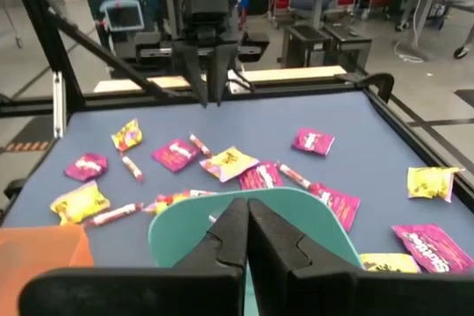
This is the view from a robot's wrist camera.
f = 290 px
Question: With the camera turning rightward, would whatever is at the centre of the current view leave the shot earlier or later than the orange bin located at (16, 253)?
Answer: Later.

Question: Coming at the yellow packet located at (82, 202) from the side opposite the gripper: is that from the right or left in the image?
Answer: Left.

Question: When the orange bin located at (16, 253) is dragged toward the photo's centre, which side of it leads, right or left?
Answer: Right.

